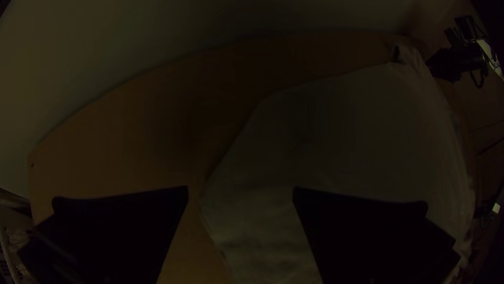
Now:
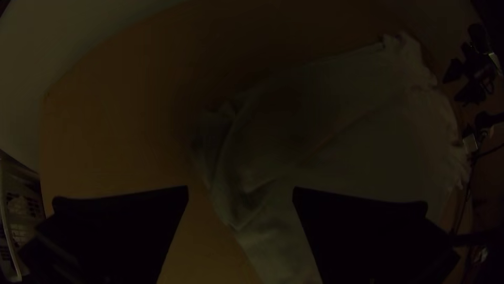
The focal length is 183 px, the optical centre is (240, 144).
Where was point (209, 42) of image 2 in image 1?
[293, 167]
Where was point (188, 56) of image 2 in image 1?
[261, 199]
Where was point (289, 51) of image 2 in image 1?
[384, 188]
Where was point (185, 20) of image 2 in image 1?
[241, 87]
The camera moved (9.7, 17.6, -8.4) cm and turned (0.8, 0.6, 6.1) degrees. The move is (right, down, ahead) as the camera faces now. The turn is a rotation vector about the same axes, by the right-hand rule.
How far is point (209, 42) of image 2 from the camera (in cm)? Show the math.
In image 1: (293, 167)
Lens distortion: too large to triangulate
Depth by eye ≈ 24.7 cm
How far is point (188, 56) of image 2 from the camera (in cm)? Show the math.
In image 1: (261, 199)
Lens distortion: too large to triangulate
Depth by eye ≈ 23.7 cm
